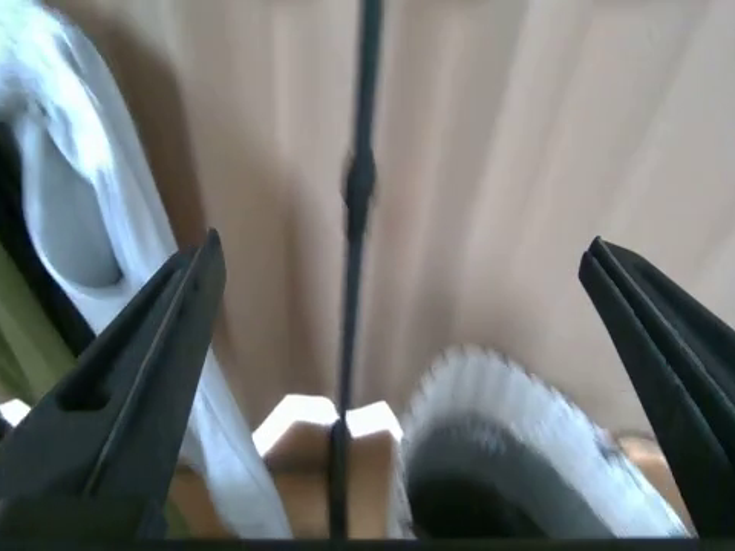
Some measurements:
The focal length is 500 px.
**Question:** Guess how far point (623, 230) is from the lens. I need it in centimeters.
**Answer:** 80 centimeters.

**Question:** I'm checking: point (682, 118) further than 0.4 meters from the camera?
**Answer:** Yep.

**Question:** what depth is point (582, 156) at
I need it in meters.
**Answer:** 0.69 meters.

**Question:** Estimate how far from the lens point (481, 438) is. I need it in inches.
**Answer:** 38 inches.

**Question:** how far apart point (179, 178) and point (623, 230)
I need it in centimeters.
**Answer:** 69 centimeters.

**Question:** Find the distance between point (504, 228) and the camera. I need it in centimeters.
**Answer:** 78 centimeters.

